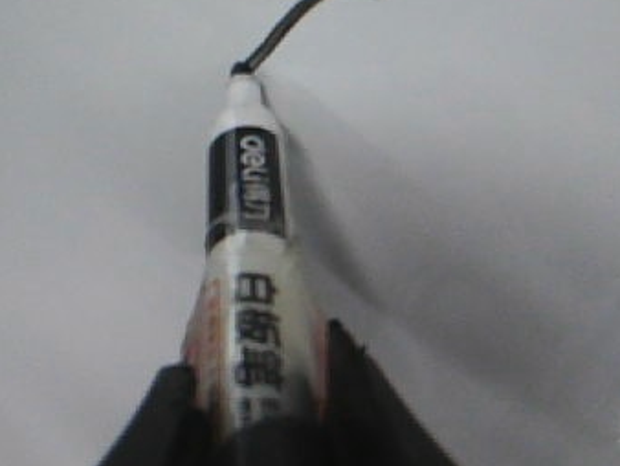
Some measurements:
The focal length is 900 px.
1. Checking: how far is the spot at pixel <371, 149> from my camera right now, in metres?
0.175 metres
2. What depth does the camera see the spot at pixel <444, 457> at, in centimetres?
8.9 centimetres
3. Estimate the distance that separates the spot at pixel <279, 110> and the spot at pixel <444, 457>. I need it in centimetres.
11.0 centimetres
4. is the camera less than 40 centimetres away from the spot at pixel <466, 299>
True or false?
true
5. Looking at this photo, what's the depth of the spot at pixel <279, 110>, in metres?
0.186 metres
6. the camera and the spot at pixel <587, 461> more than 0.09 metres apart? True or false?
true
